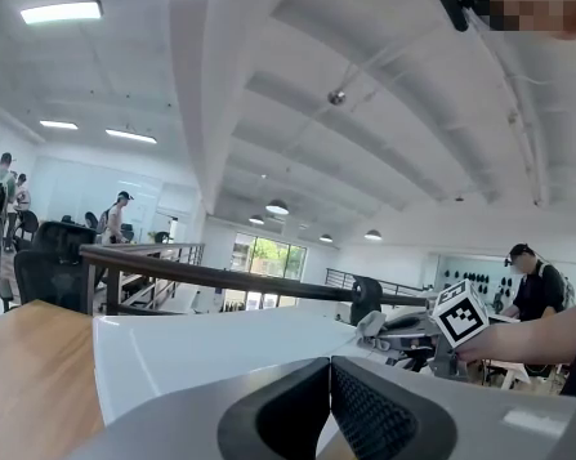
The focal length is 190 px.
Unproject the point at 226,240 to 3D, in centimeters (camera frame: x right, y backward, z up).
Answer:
(-187.2, -596.2, -28.8)

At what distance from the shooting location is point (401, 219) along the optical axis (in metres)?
5.304

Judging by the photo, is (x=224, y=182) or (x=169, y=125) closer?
(x=169, y=125)

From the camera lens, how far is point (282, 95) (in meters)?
3.099

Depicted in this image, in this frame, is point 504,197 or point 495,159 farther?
point 504,197

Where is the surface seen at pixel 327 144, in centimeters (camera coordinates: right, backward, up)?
(81.4, -412.3, 188.8)

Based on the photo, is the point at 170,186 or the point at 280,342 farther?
the point at 170,186

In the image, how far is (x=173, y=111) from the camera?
3882mm

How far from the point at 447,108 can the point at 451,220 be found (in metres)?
3.381

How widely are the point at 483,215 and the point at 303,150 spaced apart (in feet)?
16.247

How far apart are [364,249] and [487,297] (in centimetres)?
406.5

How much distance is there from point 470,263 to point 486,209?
1.709m

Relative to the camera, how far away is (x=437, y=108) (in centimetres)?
222.2

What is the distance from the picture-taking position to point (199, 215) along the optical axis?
5.577m

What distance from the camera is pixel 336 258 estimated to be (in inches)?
222.45

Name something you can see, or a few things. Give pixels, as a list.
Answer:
- microwave (218,345)

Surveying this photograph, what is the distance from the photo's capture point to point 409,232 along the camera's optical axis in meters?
5.035

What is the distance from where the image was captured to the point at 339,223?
6.018 meters
